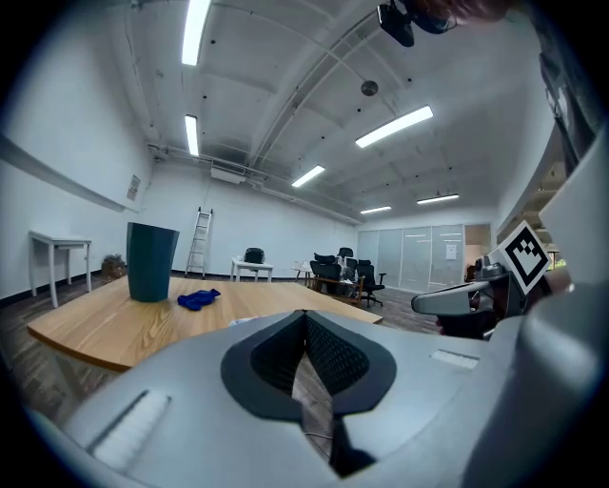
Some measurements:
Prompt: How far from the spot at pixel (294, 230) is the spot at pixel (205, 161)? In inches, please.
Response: Around 134 in.

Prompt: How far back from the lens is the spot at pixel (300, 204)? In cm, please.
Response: Estimated at 515 cm.

